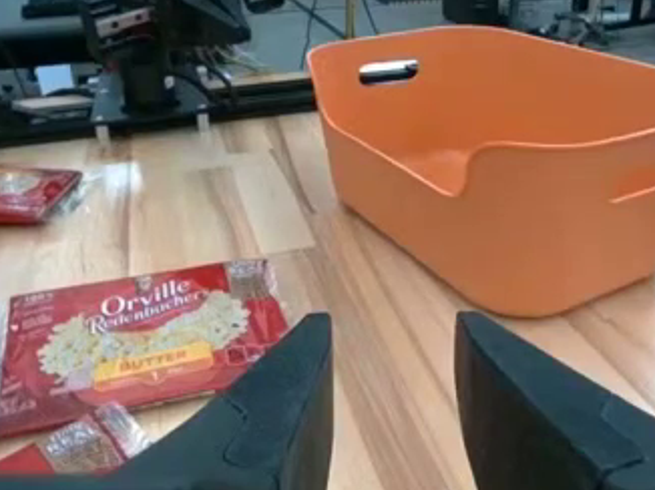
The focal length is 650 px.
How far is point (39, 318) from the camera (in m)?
0.381
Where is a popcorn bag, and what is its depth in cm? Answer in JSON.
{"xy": [145, 340], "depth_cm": 36.5}
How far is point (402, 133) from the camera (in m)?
0.557
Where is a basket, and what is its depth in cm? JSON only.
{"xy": [519, 147], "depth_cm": 32.2}
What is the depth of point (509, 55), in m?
0.525
